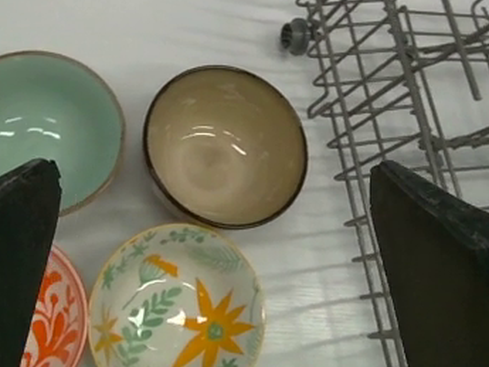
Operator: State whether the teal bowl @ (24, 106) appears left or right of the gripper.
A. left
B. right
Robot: A.
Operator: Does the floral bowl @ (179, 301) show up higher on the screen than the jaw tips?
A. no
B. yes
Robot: A.
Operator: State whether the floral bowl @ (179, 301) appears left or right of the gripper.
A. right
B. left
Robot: B.
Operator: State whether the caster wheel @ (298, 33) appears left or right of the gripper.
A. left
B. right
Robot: B.
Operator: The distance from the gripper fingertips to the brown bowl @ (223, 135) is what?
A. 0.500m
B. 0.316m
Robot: B.
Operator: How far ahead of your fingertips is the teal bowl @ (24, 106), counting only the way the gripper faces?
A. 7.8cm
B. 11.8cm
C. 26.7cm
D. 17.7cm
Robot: D.
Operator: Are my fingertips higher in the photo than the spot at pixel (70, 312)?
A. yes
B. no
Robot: A.
